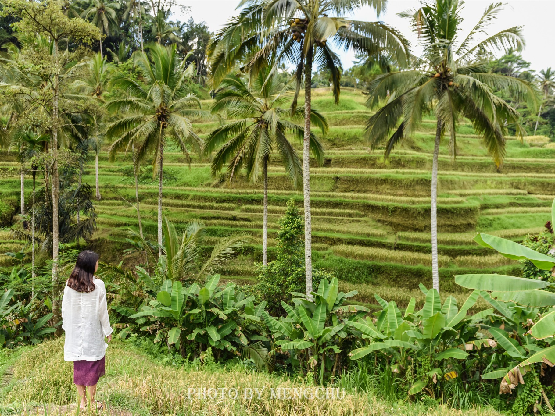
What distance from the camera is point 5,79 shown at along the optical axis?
49.8 feet

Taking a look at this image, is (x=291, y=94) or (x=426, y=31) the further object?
(x=291, y=94)

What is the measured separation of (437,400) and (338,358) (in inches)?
73.7

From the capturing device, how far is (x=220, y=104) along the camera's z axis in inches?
443

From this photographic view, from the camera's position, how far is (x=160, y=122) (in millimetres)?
12090

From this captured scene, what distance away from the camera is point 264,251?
11.8 m

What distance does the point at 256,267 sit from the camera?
13387 millimetres

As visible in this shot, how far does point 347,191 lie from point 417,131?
8.66 metres

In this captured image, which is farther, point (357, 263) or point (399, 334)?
point (357, 263)

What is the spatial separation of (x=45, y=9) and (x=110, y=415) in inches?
342

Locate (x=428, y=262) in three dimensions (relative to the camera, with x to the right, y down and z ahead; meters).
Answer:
(5.46, 1.97, 12.87)

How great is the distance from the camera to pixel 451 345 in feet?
18.1

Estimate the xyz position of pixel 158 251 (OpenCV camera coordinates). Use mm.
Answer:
(-4389, 1616, 12737)

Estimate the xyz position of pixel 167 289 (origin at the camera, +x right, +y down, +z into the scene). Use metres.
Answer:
(-2.16, 1.59, 6.81)

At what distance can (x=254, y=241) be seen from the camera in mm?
14897

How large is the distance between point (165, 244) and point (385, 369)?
223 inches

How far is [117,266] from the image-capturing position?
839 centimetres

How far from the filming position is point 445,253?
43.3 ft

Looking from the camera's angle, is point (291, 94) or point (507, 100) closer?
point (291, 94)

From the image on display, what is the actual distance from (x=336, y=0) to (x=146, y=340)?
7957 millimetres

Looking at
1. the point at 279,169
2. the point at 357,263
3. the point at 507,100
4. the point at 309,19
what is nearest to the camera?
the point at 309,19

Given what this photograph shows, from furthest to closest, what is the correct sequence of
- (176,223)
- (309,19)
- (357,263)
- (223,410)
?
(176,223) → (357,263) → (309,19) → (223,410)

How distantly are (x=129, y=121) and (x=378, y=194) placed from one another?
11.4 metres
